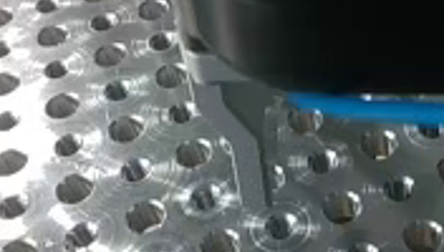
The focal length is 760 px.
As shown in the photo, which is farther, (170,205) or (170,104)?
(170,104)

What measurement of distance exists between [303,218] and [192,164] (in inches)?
1.27

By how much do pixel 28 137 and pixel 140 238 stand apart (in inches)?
1.81

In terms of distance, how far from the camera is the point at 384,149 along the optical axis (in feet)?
0.592

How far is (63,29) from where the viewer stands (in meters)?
0.230

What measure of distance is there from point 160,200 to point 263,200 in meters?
0.026

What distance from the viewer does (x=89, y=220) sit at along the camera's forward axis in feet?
0.601

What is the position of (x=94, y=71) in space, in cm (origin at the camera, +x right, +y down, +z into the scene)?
(-3.4, -1.4, 21.6)

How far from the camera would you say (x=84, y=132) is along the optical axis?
20.2cm

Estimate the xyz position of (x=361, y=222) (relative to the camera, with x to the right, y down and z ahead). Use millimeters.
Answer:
(31, 22, 167)

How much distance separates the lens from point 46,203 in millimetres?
189

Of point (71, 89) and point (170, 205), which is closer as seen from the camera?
point (170, 205)

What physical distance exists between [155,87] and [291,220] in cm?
5.8

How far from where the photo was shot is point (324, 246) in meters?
0.166

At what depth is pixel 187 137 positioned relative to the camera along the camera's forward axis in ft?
0.637

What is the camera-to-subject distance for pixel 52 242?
0.181 meters

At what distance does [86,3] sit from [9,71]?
0.031 metres

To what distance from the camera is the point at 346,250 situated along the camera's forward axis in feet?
0.536

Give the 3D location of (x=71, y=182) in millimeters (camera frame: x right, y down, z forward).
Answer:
(-35, 14, 193)
